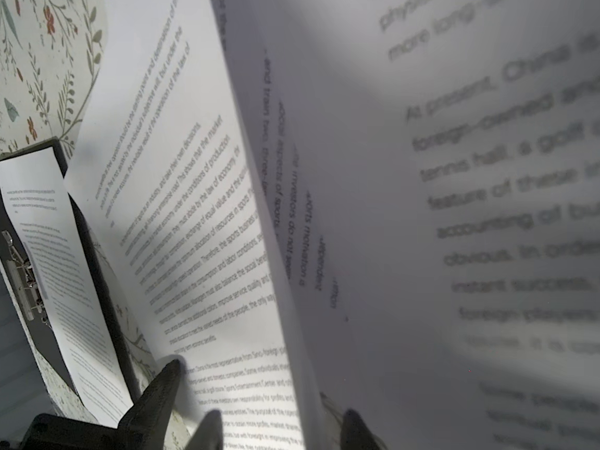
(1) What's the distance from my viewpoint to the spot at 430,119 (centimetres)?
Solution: 7.8 cm from the camera.
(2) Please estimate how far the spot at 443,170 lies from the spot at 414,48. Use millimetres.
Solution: About 25 mm.
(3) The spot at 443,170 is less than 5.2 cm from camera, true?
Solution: no
